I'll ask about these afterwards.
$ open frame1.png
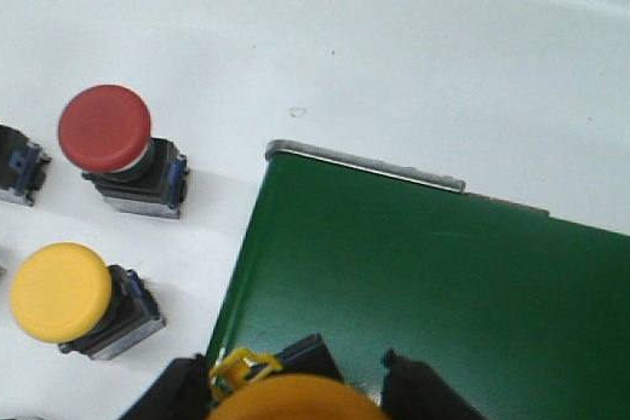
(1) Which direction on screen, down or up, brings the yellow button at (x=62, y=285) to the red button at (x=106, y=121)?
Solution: up
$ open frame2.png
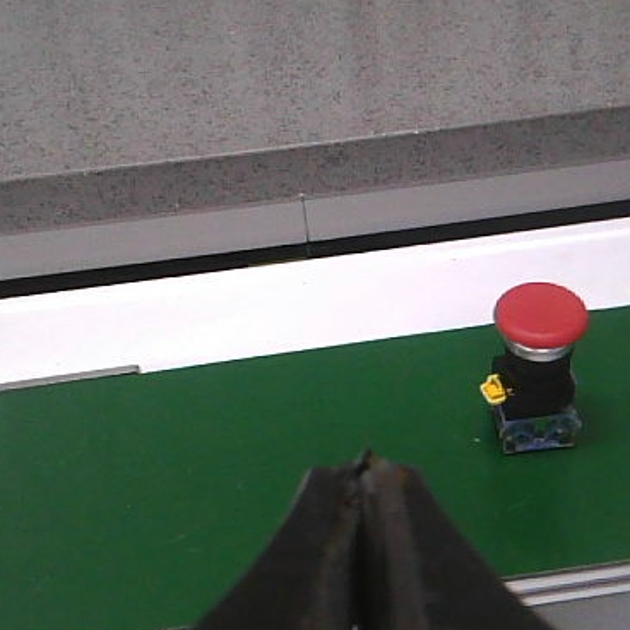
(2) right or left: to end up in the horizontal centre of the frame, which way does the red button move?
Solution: left
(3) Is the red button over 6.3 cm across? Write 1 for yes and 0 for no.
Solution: 0
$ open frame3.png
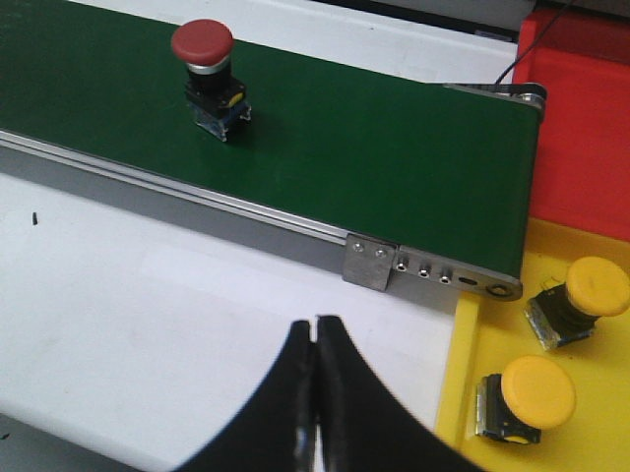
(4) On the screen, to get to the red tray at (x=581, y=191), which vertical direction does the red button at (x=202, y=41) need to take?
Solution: down
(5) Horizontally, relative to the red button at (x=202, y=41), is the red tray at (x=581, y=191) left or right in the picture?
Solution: right
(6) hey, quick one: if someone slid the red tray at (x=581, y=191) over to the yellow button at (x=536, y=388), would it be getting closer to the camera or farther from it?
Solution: closer
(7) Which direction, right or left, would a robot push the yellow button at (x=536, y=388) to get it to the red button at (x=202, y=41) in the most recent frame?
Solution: left
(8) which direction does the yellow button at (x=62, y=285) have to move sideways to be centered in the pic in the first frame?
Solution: right
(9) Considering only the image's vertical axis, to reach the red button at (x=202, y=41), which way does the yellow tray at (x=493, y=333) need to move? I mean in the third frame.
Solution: up
